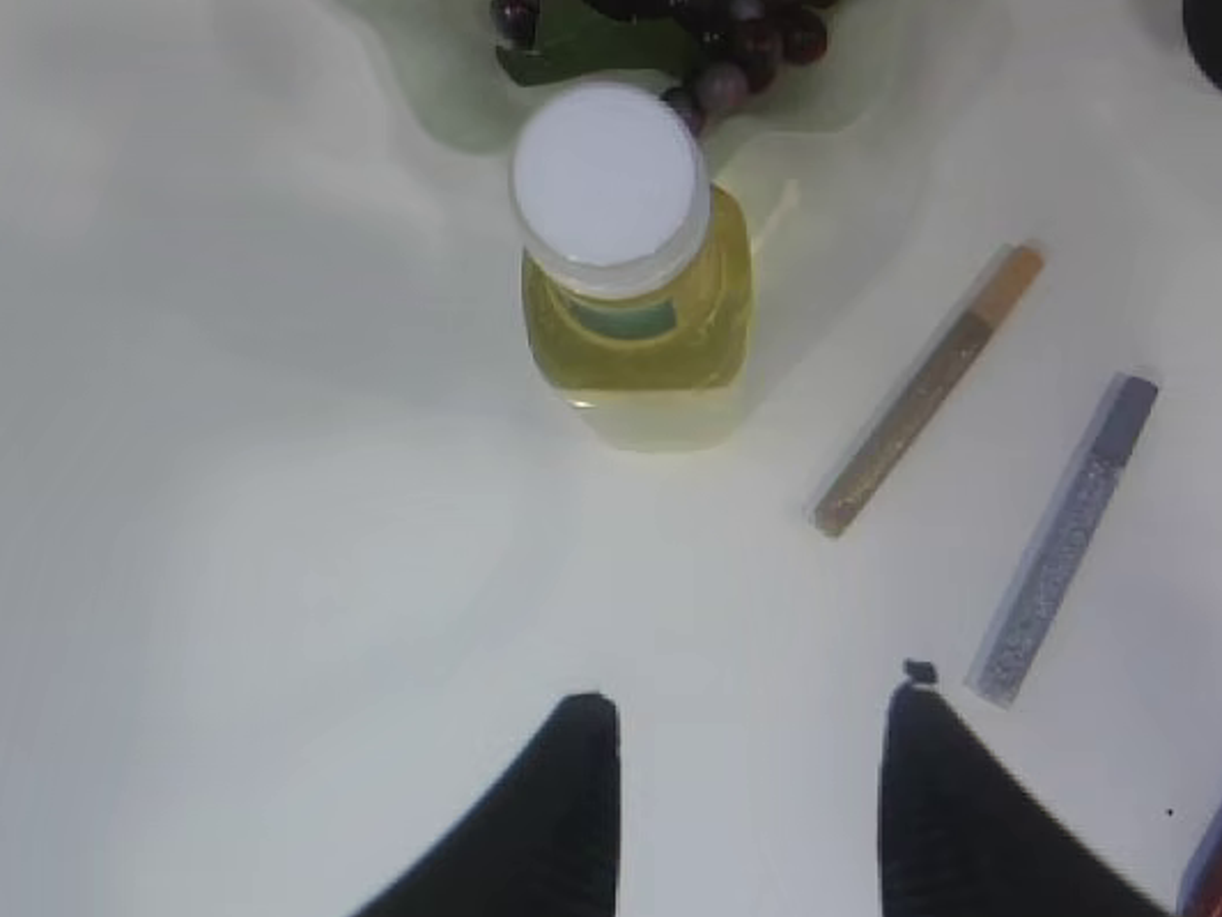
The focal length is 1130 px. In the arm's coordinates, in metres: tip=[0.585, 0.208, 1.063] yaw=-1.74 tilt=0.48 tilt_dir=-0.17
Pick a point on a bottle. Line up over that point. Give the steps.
Bottle: pixel (639, 270)
Where the gripper would land: (738, 646)
Offset right in the image ≈ -0.022 m
Offset up in the image ≈ 0.085 m
Image right, in the arm's axes = (cos(yaw), sin(yaw)) = (cos(-1.74), sin(-1.74)) = (-0.168, -0.986)
Image up, in the arm's axes = (-sin(yaw), cos(yaw)) = (0.986, -0.168)
Move = offset right × image right + offset up × image up = -0.022 × (-0.168, -0.986) + 0.085 × (0.986, -0.168) = (0.088, 0.007) m
New position = tip + move = (0.585, 0.208) + (0.088, 0.007) = (0.673, 0.215) m
Length of the move = √(0.088² + 0.007²) = 0.088 m
Lined up before moving (within 0.02 m)? 0.088 ≥ 0.02, so no
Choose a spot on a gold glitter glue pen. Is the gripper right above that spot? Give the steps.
Gold glitter glue pen: pixel (995, 302)
Where the gripper would land: (738, 646)
Offset right in the image ≈ 0.095 m
Offset up in the image ≈ 0.128 m
Image right, in the arm's axes = (cos(yaw), sin(yaw)) = (cos(-1.74), sin(-1.74)) = (-0.168, -0.986)
Image up, in the arm's axes = (-sin(yaw), cos(yaw)) = (0.986, -0.168)
Move = offset right × image right + offset up × image up = 0.095 × (-0.168, -0.986) + 0.128 × (0.986, -0.168) = (0.110, -0.115) m
New position = tip + move = (0.585, 0.208) + (0.110, -0.115) = (0.695, 0.093) m
Length of the move = √(0.110² + (-0.115)²) = 0.159 m
Lined up (within 0.02 m)? 0.159 ≥ 0.02, so no
